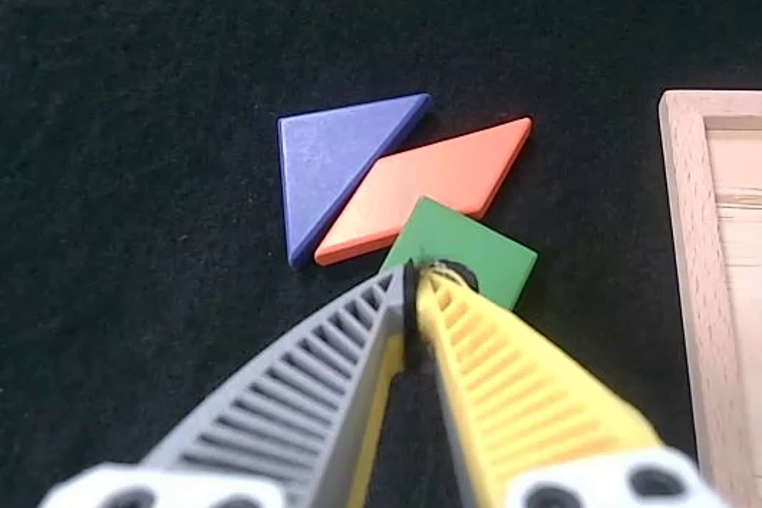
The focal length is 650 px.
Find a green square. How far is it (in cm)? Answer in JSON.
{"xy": [465, 251], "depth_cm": 16.9}
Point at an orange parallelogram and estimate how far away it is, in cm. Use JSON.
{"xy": [425, 188], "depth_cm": 18.3}
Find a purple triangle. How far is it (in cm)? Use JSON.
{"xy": [335, 161], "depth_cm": 18.7}
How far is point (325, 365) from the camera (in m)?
0.100
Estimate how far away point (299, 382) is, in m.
0.095
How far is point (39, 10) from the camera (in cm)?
22.8
